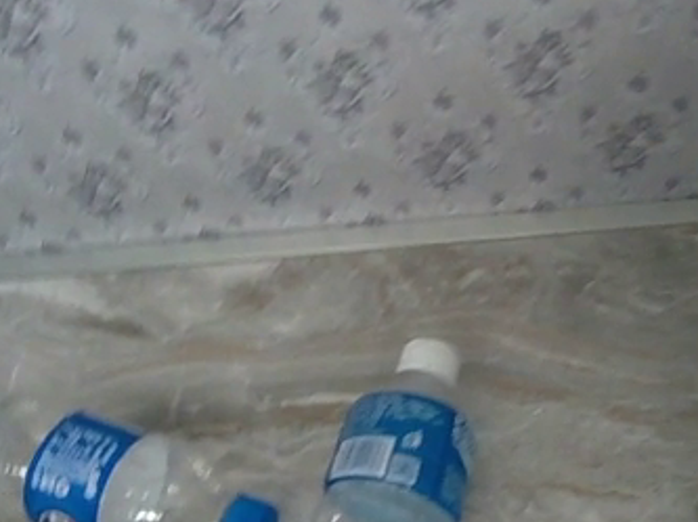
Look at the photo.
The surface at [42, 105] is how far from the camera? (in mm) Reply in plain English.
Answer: The surface at [42, 105] appears at a camera distance of 501 mm.
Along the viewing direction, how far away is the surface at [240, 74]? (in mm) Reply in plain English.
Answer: In camera coordinates, the surface at [240, 74] has a depth of 481 mm.
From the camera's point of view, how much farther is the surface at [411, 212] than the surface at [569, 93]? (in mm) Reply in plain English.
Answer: How much farther the surface at [411, 212] is than the surface at [569, 93] from the camera: 75 mm.
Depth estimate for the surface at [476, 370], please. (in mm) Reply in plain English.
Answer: In this image, the depth of the surface at [476, 370] is roughly 455 mm.
